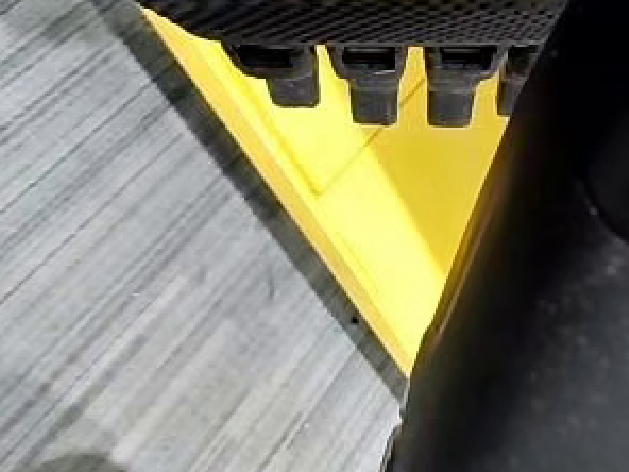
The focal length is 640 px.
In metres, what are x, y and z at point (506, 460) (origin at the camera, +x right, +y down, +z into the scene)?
(0.025, 0.029, 0.085)

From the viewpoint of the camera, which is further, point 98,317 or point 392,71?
point 98,317

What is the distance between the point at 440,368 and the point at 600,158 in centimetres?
4.1

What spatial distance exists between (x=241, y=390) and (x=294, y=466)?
0.179 meters

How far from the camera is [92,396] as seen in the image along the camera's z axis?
0.760 m

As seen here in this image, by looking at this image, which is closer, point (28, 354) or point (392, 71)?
point (392, 71)

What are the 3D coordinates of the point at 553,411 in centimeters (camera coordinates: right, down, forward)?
(2.9, 2.1, 7.8)

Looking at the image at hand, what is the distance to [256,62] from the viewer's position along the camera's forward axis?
161 mm

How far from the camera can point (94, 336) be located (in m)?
0.744

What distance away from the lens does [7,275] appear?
2.209 feet

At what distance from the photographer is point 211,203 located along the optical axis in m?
0.794

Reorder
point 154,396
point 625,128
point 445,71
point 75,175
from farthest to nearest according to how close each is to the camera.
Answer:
1. point 154,396
2. point 75,175
3. point 445,71
4. point 625,128

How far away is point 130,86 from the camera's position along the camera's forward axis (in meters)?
0.699

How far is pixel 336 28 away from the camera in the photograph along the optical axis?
4.06 inches

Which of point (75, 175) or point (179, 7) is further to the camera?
point (75, 175)

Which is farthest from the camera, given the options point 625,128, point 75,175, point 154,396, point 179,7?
point 154,396

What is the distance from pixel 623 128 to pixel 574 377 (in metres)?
0.031

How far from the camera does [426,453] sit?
0.097 m

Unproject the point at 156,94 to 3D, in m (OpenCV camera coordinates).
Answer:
(-0.168, -0.154, 0.718)

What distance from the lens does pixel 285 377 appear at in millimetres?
937

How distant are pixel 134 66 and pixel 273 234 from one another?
0.913ft

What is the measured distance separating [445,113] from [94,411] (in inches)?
26.84

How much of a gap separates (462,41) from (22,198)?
2.077ft
